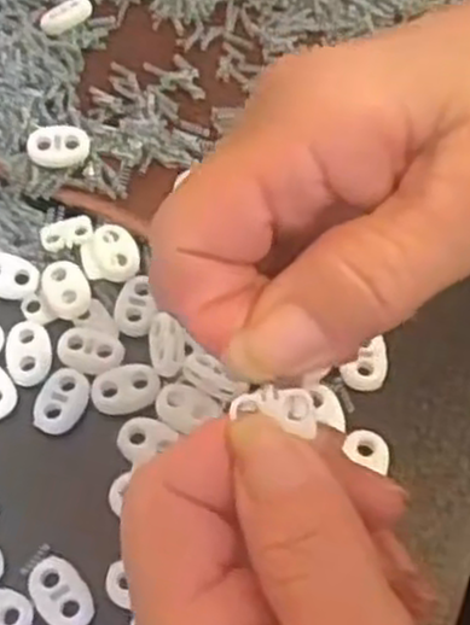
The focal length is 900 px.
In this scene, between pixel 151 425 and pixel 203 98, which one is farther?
pixel 203 98

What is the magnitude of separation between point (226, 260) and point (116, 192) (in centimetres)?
13.6

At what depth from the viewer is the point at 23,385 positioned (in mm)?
296

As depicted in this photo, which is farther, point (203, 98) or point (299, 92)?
point (203, 98)

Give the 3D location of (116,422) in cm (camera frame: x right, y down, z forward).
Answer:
(-3.9, 3.6, 29.0)

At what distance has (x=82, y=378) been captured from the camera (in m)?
0.29

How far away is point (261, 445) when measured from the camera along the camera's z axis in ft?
0.62

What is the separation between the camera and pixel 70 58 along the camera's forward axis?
35.7cm

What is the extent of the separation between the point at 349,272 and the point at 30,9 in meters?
0.25

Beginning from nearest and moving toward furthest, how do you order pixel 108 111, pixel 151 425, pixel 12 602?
pixel 12 602 → pixel 151 425 → pixel 108 111

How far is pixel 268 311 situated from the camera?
19.1 centimetres

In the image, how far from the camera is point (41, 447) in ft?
0.94

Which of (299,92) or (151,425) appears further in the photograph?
(151,425)

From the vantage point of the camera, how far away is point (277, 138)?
18.6 centimetres

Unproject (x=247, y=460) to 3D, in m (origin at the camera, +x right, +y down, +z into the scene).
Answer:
(0.002, 0.031, 0.189)

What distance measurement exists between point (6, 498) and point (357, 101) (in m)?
0.17

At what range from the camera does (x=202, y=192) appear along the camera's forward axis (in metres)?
0.19

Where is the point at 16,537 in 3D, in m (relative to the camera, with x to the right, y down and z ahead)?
(-0.067, 0.069, 0.272)

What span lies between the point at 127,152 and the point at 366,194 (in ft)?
0.52

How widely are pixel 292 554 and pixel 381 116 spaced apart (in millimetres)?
88

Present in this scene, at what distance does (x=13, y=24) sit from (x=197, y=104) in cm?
8.8

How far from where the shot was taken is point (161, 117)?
0.34 meters

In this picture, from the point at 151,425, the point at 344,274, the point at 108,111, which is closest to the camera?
the point at 344,274
